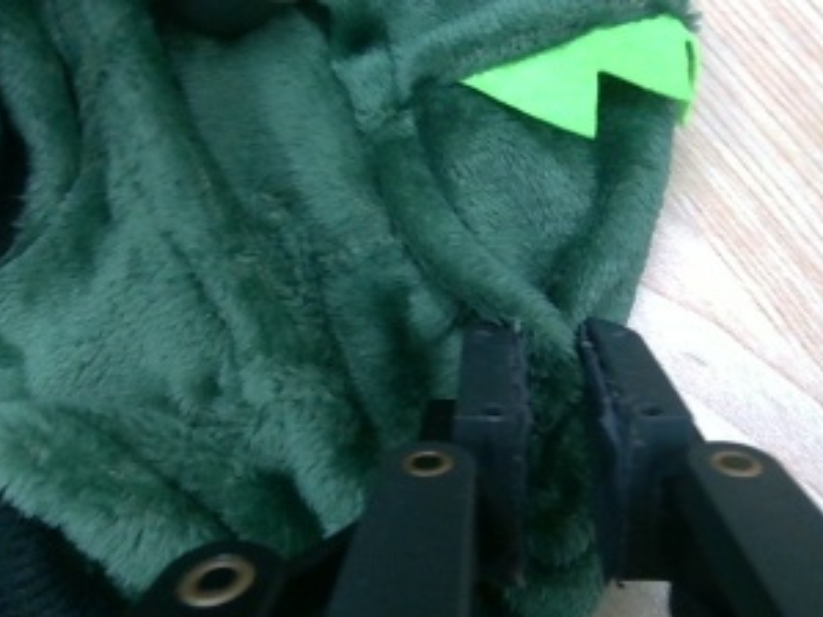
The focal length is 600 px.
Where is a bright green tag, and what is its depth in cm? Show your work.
Position in the image: (595, 72)
Opposite edges: (497, 99), (697, 63)
Apparent size = √((697 - 497)² + (99 - 63)²) = 203 px
True size ≈ 3.1 cm
Depth = focal length · true size / apparent size = 600 · 3.1 / 203 = 9.2 cm
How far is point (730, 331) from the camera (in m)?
0.115
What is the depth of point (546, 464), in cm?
8.6
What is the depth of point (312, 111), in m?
0.100
